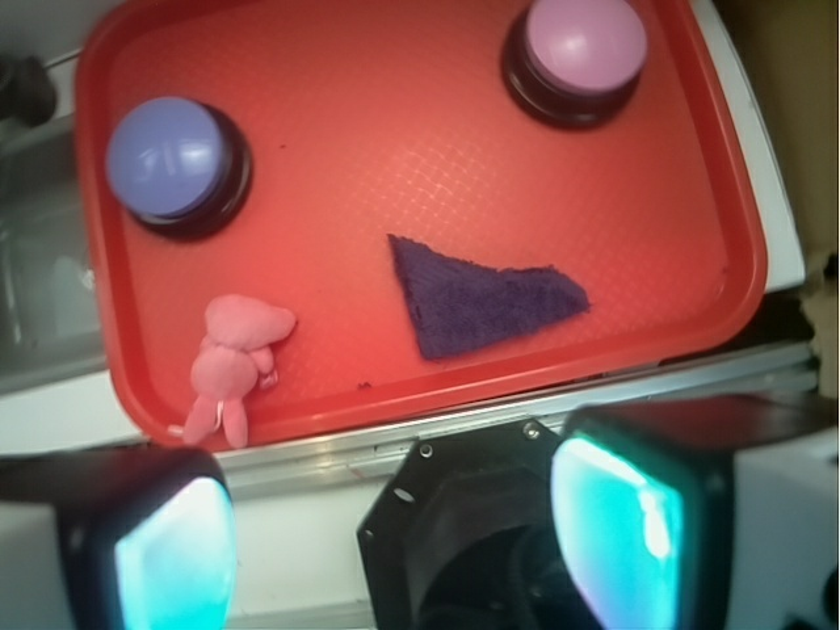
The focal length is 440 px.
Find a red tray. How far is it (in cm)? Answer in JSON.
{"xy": [709, 197], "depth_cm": 26.2}
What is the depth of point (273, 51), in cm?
27.5
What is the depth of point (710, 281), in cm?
25.8
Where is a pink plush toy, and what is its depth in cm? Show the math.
Position in the image: (230, 364)
Edge pixels: (223, 430), (255, 298)
Size in the image = √((255 − 223)² + (430 − 298)²) = 136 px
Physical size ≈ 7.7 cm
Distance = focal length × physical size ÷ size in the image = 440 × 7.7 ÷ 136 = 24.9 cm
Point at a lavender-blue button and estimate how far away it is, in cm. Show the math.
Position in the image: (171, 158)
Edge pixels: (110, 143), (247, 189)
Size in the image = √((247 − 110)² + (189 − 143)²) = 145 px
Physical size ≈ 8.3 cm
Distance = focal length × physical size ÷ size in the image = 440 × 8.3 ÷ 145 = 25.2 cm
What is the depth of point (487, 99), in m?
0.268
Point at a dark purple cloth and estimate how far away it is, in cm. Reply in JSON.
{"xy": [483, 299], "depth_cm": 24.9}
